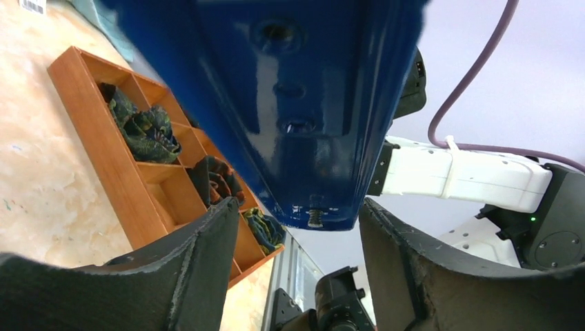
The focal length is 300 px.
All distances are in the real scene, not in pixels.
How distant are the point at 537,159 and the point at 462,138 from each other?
0.996 ft

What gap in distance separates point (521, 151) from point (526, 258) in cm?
13.1

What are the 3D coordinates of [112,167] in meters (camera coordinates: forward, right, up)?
(0.333, -0.208, -0.002)

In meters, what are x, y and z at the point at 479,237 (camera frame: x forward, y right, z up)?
(0.374, 0.230, -0.091)

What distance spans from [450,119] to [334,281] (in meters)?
0.442

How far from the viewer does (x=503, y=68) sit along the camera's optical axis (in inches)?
23.29

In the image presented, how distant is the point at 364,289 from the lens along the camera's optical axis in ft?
1.301

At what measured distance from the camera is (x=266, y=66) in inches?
2.02

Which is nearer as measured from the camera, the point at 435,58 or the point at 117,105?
the point at 117,105

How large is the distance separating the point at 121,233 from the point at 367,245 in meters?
0.297

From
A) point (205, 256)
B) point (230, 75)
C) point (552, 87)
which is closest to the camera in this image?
point (230, 75)

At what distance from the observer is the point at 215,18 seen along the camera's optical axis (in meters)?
0.042

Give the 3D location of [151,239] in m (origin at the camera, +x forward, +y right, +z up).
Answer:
(0.316, -0.156, -0.079)

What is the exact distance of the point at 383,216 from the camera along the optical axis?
114mm

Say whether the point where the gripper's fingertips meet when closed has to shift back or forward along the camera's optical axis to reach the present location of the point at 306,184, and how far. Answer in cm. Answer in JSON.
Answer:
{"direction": "back", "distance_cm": 4.6}

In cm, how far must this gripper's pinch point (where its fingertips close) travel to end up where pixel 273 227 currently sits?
38.5

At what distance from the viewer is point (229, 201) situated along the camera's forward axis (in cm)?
13.5

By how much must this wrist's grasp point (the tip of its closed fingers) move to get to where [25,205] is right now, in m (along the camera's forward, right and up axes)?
(0.105, -0.234, -0.015)

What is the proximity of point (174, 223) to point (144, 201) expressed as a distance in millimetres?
91

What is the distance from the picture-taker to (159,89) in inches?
19.60

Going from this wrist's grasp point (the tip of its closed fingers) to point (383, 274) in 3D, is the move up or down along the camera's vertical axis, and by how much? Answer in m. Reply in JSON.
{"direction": "down", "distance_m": 0.020}

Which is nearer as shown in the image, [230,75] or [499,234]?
[230,75]

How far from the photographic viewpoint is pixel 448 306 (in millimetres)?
61

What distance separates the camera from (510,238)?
35.3cm

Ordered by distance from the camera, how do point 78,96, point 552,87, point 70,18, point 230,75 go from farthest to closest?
point 552,87
point 70,18
point 78,96
point 230,75

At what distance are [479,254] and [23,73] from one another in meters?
0.577

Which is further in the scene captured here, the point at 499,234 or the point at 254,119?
the point at 499,234
